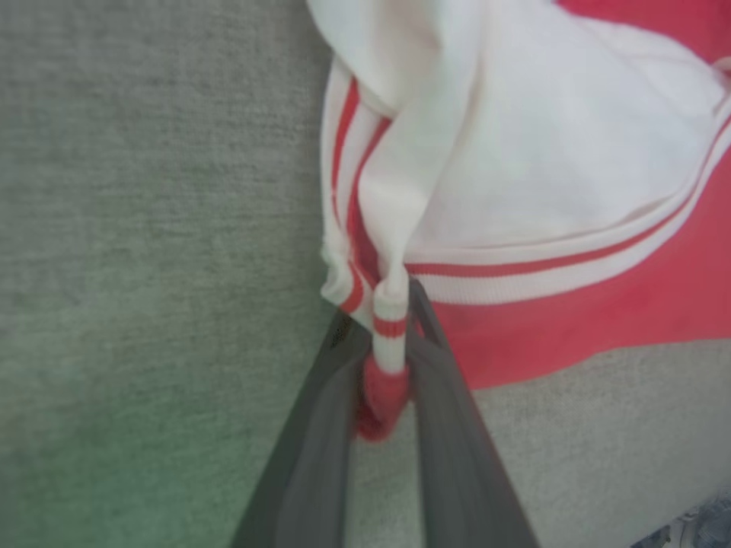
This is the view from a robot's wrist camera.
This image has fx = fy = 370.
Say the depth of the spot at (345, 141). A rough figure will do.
74 mm
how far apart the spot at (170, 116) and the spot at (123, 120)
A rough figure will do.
8 mm
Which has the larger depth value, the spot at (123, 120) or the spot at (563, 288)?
The spot at (563, 288)
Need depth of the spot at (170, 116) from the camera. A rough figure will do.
73 mm
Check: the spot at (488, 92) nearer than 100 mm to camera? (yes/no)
Yes
